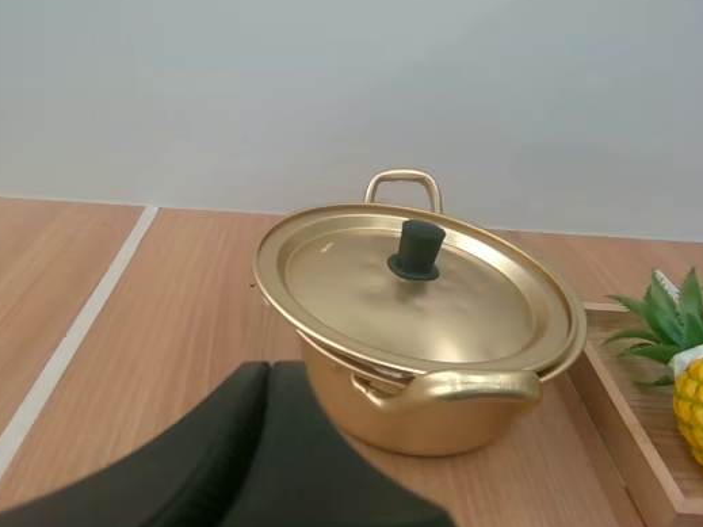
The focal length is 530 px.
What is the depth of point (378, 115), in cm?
44.3
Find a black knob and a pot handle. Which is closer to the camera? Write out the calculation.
Black knob: pixel (421, 241), depth: about 27.2 cm
Pot handle: pixel (439, 386), depth: about 21.0 cm
Depths: 21.0 < 27.2
Closer: pot handle
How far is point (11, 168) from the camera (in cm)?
46.9
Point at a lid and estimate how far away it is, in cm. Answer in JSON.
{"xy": [405, 289], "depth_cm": 27.1}
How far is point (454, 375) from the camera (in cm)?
21.4
